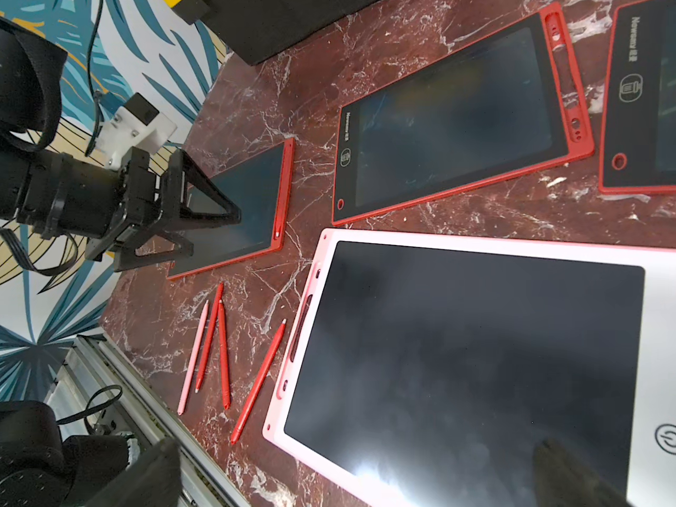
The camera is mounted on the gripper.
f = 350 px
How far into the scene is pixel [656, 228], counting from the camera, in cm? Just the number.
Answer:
20.2
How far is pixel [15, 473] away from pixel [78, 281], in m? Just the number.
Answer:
0.380
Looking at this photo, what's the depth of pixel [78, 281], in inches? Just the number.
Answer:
24.6
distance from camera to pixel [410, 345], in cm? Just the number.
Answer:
26.6
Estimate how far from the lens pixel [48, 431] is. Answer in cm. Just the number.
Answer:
34.2
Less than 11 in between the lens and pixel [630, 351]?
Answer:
yes
